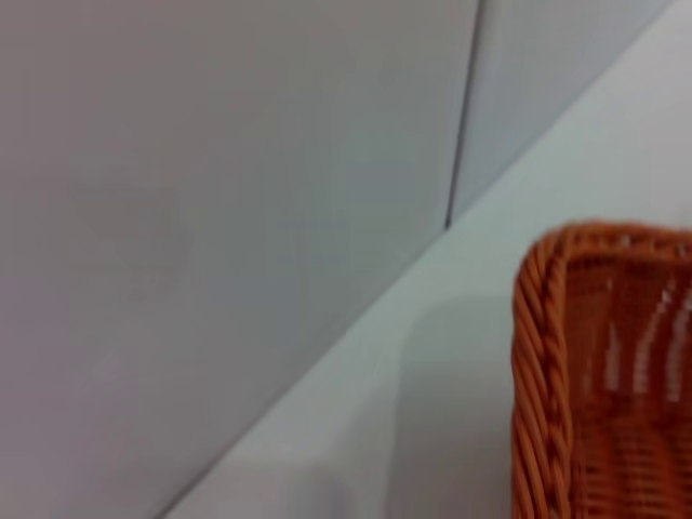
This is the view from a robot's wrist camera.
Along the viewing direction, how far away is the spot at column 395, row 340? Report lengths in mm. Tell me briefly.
About 324 mm.
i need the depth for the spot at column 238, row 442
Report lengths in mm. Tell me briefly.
299 mm.
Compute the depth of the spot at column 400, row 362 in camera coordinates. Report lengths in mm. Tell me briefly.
316 mm from the camera.
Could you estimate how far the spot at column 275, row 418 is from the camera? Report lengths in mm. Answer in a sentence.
It's about 304 mm away.
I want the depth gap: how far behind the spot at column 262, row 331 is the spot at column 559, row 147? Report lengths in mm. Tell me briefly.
By about 131 mm.
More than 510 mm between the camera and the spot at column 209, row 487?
no
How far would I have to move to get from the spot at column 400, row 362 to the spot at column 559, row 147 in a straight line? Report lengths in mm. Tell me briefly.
Estimated: 176 mm.
